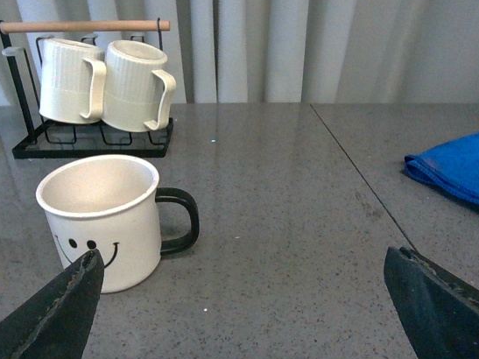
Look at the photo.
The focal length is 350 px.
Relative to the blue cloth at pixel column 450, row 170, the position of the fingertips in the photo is lower.
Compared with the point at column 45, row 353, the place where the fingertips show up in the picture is higher.
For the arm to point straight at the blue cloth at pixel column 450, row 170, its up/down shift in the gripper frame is 13.5 centimeters down.
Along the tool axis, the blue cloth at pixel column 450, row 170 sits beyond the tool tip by 30.1 centimeters.
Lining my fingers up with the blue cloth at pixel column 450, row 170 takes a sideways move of 29.4 centimeters right.
